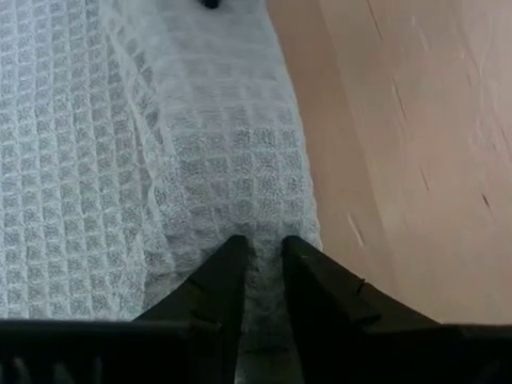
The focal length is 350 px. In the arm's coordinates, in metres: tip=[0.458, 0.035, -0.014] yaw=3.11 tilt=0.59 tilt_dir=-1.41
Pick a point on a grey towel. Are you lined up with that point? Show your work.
Grey towel: pixel (256, 230)
Where the gripper would land: (264, 255)
Offset right in the image ≈ -0.002 m
Offset up in the image ≈ 0.007 m
Image right, in the arm's axes = (cos(yaw), sin(yaw)) = (cos(3.11), sin(3.11)) = (-1.000, 0.032)
Image up, in the arm's axes = (-sin(yaw), cos(yaw)) = (-0.032, -1.000)
Move = offset right × image right + offset up × image up = -0.002 × (-1.000, 0.032) + 0.007 × (-0.032, -1.000) = (0.002, -0.007) m
Target = tip + move = (0.458, 0.035) + (0.002, -0.007) = (0.460, 0.028) m
Length of the move = √(0.002² + (-0.007)²) = 0.007 m
Lined up (within 0.02 m)? 0.007 < 0.02, so yes
